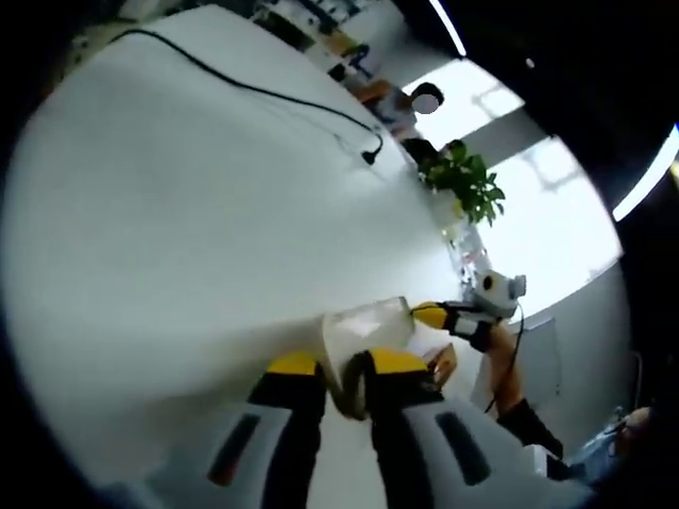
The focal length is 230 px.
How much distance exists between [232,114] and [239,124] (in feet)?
0.057

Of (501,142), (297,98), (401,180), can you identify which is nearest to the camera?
(297,98)

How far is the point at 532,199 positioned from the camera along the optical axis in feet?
5.816

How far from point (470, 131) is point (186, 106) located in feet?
10.542

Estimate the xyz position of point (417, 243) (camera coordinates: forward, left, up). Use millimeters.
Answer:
(513, -188, 26)

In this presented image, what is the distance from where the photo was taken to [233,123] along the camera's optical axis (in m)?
0.193

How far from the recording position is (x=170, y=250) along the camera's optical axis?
108 mm

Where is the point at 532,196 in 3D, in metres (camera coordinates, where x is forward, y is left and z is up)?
(1.772, -2.191, 0.656)

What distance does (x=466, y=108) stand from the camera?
2301mm

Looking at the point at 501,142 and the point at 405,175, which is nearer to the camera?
the point at 405,175

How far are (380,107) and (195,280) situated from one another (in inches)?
62.32

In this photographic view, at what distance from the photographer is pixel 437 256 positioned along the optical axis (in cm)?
63.0

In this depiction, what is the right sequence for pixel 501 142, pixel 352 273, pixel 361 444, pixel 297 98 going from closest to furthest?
pixel 361 444 → pixel 352 273 → pixel 297 98 → pixel 501 142

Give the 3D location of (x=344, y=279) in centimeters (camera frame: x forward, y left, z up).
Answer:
(23.4, -0.5, -2.6)

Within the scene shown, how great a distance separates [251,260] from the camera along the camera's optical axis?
156mm

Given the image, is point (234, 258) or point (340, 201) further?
point (340, 201)

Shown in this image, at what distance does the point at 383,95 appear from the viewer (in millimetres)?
1218

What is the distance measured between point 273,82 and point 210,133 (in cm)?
24.8

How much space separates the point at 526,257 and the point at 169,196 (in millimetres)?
2721

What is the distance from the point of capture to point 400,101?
1234 mm

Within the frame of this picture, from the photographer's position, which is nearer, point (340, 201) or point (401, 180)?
point (340, 201)

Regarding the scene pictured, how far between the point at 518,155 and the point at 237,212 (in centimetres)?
307.4

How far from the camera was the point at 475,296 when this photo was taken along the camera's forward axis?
309 mm
